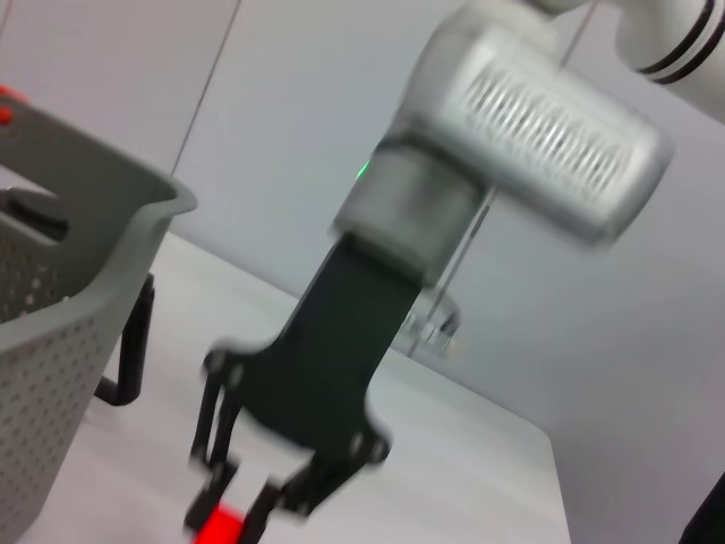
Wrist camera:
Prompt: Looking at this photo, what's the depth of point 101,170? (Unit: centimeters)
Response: 35.1 cm

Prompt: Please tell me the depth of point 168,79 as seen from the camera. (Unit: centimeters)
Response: 88.6 cm

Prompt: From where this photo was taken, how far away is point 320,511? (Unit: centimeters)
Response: 48.3 cm

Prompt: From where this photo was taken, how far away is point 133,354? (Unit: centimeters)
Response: 44.0 cm

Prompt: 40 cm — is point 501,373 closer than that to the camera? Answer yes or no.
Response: no

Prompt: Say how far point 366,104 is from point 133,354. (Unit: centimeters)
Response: 50.3 cm

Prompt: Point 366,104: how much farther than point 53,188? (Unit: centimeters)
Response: 48.4 cm

